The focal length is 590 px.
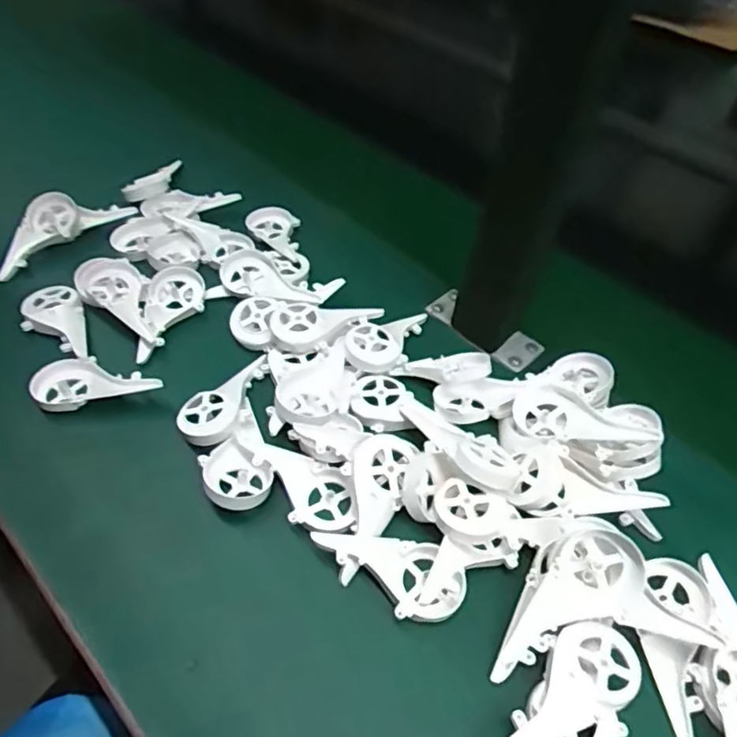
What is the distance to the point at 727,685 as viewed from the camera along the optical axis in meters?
0.328

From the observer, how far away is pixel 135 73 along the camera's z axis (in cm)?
122.6

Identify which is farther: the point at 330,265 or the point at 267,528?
the point at 330,265

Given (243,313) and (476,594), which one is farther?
(243,313)

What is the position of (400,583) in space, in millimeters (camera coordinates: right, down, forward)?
(19, 130, 358)

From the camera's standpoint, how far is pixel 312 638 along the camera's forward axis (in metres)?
0.349

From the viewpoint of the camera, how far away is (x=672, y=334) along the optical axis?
0.504 metres

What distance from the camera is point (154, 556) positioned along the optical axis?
1.201ft

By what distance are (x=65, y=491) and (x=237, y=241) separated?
10.65 inches

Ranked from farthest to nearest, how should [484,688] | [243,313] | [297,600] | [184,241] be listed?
1. [184,241]
2. [243,313]
3. [297,600]
4. [484,688]

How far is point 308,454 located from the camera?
40.4 centimetres

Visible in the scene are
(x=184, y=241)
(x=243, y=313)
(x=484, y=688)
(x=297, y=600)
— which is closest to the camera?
(x=484, y=688)

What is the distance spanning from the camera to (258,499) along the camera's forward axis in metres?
0.380

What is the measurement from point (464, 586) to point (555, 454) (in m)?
0.106

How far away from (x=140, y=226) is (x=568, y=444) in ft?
1.390

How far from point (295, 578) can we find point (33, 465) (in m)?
0.197

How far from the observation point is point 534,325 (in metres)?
0.527

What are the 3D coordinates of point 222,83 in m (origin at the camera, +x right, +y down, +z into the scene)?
(-0.315, -0.615, 1.280)

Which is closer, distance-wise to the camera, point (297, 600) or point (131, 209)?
point (297, 600)

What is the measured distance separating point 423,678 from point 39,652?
0.935 meters

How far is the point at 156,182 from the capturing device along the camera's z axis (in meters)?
0.585

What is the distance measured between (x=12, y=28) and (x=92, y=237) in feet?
2.300

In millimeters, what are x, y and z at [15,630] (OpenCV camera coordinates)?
(-588, 435, 988)
